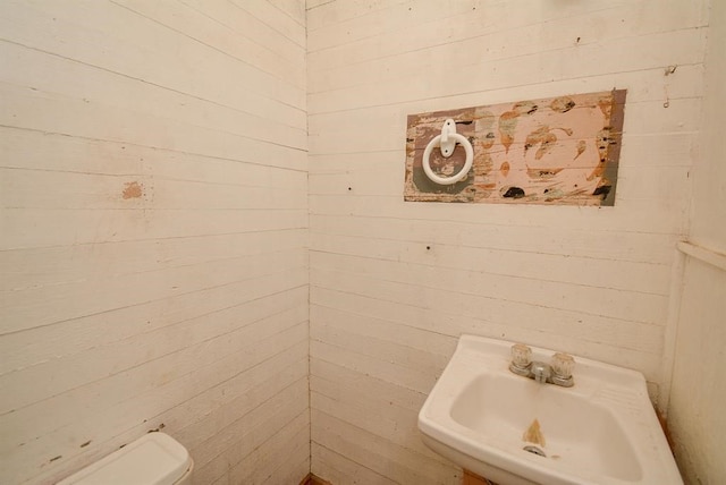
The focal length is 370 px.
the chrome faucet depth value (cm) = 94
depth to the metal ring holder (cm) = 106
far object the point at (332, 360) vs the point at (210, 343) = point at (332, 360)
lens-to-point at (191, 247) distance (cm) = 97
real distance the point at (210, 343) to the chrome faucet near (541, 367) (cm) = 87
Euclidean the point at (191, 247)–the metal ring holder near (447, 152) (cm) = 74
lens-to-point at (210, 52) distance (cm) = 97
